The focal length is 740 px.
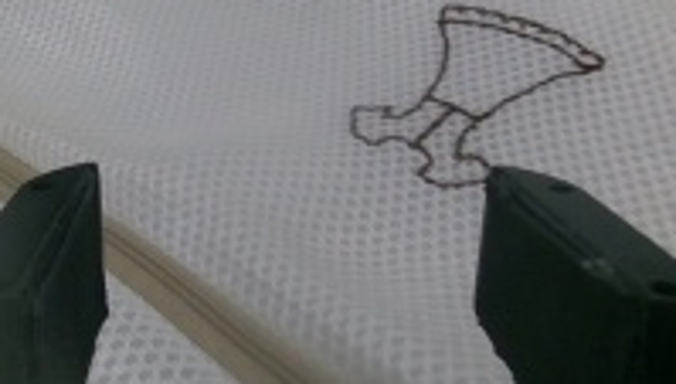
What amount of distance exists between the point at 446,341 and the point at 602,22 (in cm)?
12.7

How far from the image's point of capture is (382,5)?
25.3 cm

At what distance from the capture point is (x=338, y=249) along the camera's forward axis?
191mm

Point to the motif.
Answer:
(477,86)

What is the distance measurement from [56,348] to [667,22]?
0.217 metres

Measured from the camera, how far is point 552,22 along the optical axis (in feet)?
0.801

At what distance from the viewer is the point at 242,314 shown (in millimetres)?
176

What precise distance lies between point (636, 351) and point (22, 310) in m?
0.058

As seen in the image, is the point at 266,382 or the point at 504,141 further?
the point at 504,141

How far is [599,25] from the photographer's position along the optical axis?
241mm

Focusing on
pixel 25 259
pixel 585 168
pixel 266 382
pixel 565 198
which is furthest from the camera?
pixel 585 168

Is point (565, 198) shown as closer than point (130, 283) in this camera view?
Yes

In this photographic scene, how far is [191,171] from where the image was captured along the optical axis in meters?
0.207

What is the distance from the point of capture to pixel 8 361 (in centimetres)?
6.9

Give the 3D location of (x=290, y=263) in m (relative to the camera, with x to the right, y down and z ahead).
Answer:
(-0.012, 0.018, 0.187)

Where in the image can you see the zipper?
[188, 290]

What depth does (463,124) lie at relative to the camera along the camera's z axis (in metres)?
0.216

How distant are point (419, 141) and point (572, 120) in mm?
42

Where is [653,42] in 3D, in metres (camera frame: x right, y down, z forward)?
(0.092, -0.044, 0.232)
